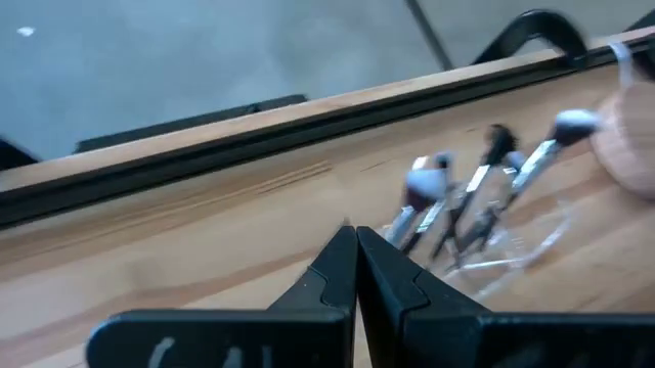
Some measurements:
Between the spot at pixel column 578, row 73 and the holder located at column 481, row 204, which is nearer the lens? The holder located at column 481, row 204.
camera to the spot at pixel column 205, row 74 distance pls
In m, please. 1.205 metres.
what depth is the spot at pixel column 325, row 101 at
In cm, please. 30.3 centimetres.
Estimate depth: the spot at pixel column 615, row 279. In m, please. 0.318 metres.
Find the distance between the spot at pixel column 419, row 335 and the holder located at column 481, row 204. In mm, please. 288 millimetres.
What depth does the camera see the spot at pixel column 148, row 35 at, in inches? 47.6 inches.
